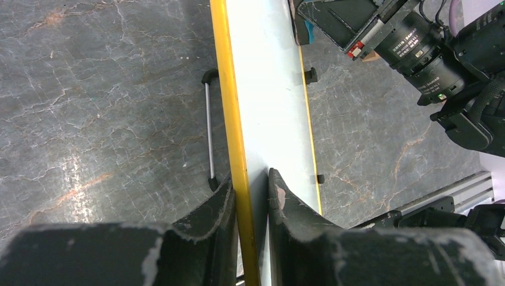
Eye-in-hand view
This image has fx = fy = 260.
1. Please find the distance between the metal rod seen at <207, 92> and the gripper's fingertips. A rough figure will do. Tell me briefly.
About 20 cm.
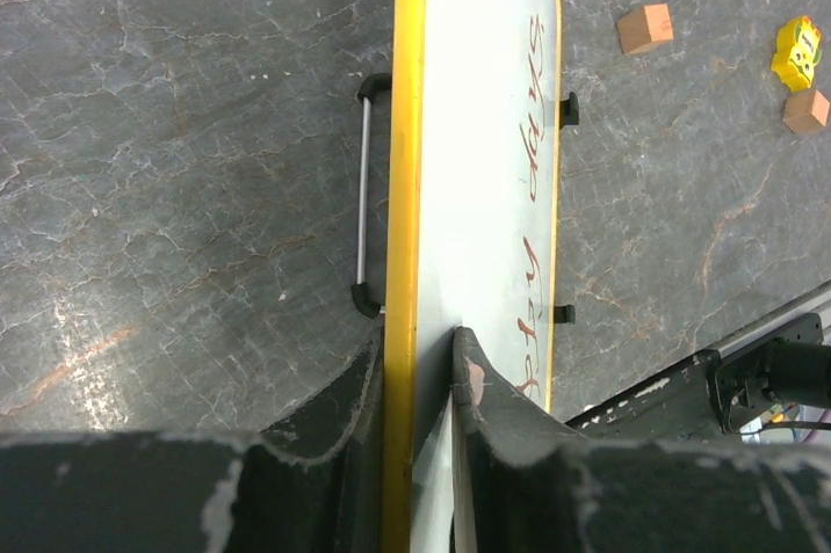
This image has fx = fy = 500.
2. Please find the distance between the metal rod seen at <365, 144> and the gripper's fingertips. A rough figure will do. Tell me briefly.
About 21 cm.
